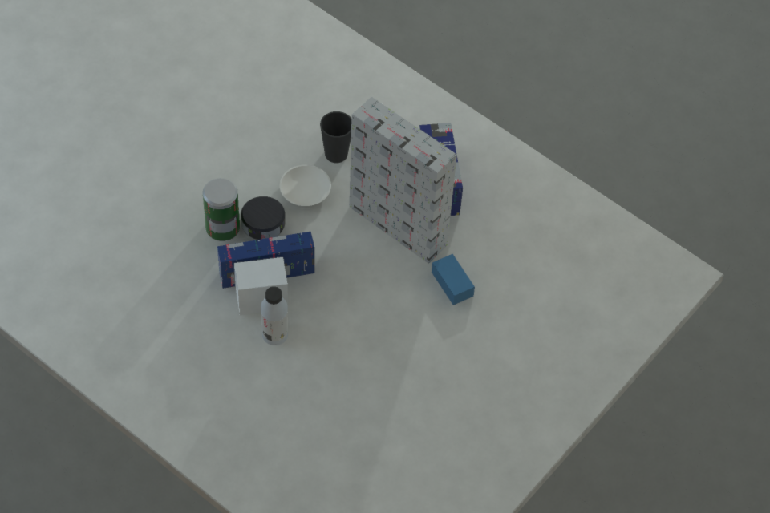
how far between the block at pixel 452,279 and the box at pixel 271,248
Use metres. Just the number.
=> 0.35
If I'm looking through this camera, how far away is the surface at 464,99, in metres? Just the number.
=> 4.61
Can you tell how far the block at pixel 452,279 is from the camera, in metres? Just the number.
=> 3.33
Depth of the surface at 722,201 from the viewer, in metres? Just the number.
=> 4.45
